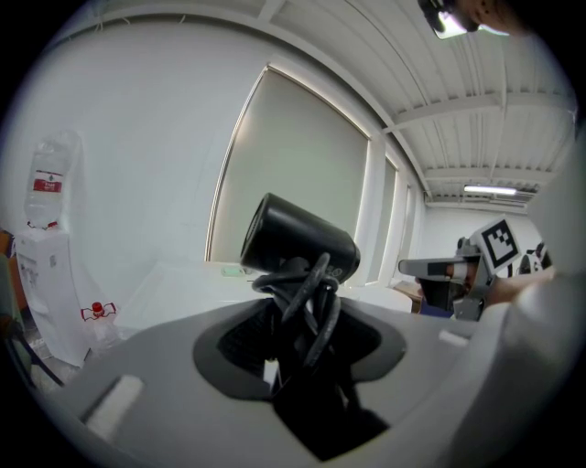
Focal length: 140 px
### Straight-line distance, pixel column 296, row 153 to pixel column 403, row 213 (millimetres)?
1994 millimetres

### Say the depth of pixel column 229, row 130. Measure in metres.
0.652 metres

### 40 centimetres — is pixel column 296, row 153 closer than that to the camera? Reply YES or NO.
NO

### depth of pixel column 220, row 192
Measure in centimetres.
79.7 centimetres

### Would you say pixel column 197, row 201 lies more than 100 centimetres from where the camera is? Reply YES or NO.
NO

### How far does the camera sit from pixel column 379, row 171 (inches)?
57.8 inches

